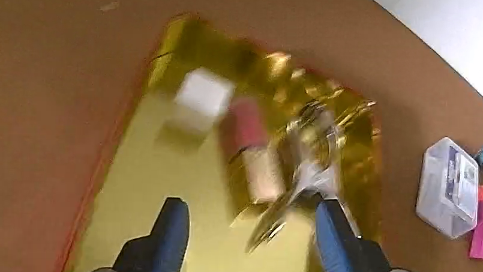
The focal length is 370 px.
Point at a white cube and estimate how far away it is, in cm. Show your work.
Pixel: (202, 98)
Edge pixels: (177, 92), (224, 113)
Apparent size = sqrt((224 - 177)**2 + (113 - 92)**2) = 51 px
True size ~ 3.5 cm
Distance from the camera = focal length * true size / apparent size = 370 * 3.5 / 51 = 25.4 cm
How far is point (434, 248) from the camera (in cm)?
30.7
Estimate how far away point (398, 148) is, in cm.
36.6
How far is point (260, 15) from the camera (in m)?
0.399
